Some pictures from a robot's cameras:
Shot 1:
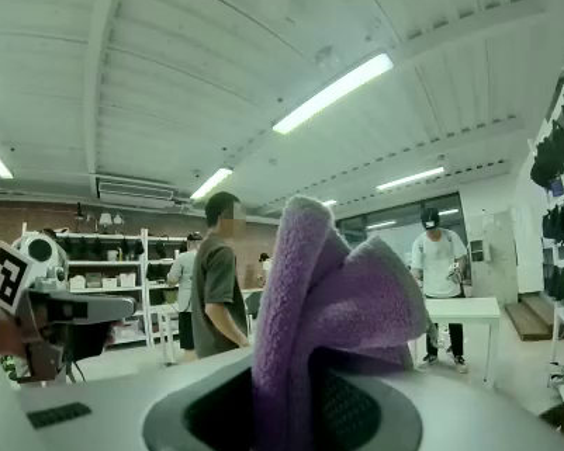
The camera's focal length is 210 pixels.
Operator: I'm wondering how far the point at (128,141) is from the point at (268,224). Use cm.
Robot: 403
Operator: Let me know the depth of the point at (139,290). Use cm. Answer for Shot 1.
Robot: 325
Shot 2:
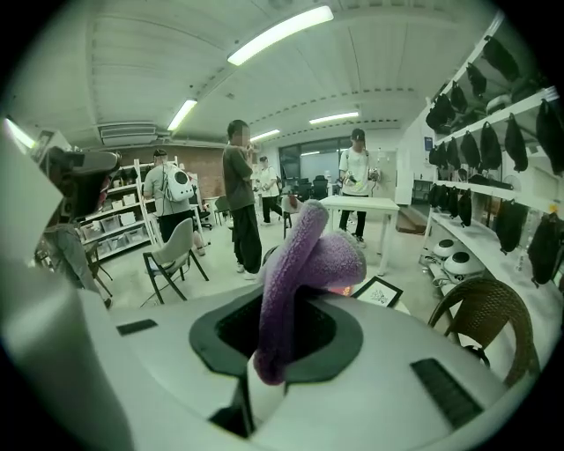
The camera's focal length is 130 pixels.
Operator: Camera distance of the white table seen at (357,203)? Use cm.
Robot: 123
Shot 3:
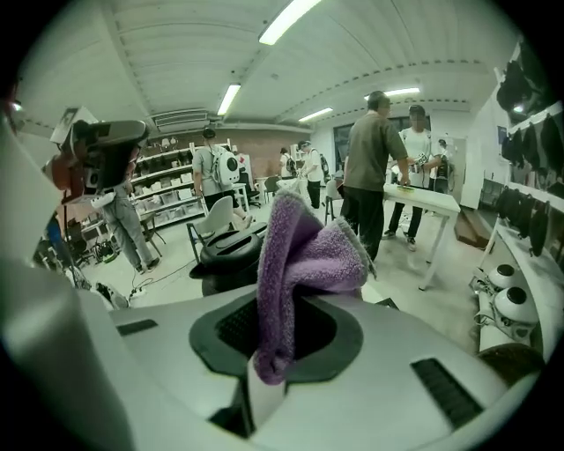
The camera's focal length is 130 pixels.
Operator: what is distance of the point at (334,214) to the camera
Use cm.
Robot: 147
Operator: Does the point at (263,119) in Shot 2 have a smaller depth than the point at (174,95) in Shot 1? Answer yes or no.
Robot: No
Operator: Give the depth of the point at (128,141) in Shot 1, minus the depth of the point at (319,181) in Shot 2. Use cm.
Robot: -178
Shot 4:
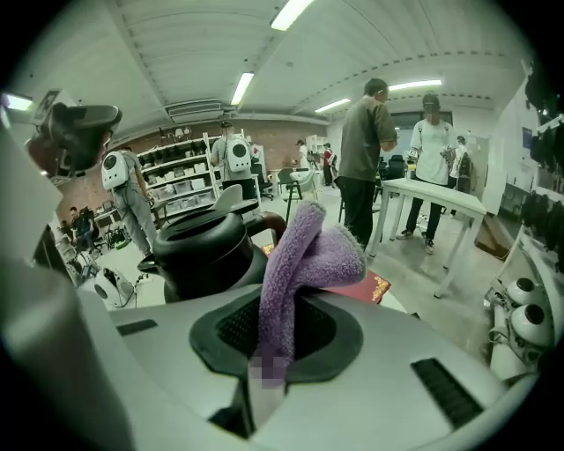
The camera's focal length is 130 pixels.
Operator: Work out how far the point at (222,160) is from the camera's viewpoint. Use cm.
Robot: 175
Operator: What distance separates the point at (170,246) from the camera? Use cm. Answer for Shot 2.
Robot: 82
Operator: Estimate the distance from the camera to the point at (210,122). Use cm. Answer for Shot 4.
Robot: 312
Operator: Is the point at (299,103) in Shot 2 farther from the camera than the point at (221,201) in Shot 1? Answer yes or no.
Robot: Yes
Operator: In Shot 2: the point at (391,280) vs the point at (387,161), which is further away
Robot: point at (387,161)
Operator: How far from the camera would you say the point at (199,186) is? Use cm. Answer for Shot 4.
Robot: 312
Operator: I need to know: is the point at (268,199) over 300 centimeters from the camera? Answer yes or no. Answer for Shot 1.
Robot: Yes
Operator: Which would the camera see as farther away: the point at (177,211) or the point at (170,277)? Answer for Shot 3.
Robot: point at (177,211)
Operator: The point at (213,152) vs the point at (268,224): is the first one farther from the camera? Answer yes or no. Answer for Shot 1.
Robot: No
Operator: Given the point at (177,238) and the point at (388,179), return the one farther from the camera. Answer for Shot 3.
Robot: point at (388,179)
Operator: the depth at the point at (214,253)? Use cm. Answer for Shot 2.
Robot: 202
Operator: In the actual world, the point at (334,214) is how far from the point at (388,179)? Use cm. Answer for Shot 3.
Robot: 324
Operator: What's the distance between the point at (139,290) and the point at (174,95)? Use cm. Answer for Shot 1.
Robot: 313
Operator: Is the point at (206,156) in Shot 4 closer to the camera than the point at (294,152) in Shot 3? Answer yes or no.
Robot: Yes
